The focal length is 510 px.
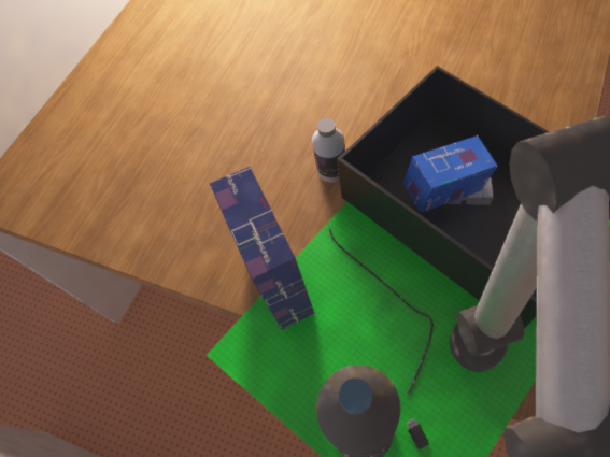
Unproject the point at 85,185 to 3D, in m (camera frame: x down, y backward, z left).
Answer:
(-0.080, -0.992, 0.405)

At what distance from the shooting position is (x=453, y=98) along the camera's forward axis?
0.890 metres

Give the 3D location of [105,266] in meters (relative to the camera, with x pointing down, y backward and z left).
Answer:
(0.065, -0.907, 0.337)

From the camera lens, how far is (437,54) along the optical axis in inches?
41.09

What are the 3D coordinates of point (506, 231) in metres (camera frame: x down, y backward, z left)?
(0.005, -0.834, -0.345)

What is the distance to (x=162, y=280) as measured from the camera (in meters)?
0.880

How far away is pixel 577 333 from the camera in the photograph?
317 millimetres

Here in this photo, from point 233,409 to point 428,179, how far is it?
950mm

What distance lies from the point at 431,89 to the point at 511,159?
0.563 meters

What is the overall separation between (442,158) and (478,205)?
0.456ft

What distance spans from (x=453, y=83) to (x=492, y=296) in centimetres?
45.8

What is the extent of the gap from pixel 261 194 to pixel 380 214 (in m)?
0.244

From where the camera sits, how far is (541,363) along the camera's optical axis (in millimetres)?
333

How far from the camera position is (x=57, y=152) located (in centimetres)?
103.8

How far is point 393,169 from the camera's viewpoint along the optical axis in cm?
92.0

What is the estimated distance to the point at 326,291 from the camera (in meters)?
0.830

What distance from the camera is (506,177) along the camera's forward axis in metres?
0.882

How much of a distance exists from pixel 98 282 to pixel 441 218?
0.990 m
